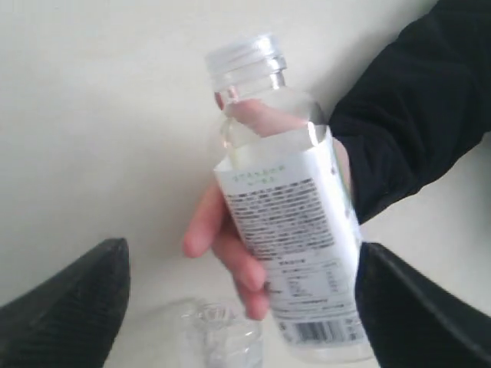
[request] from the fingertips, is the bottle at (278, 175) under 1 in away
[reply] No
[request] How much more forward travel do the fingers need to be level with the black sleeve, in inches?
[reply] 9 in
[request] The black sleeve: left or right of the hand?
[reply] Right
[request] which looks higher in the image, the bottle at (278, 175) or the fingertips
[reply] The bottle at (278, 175)
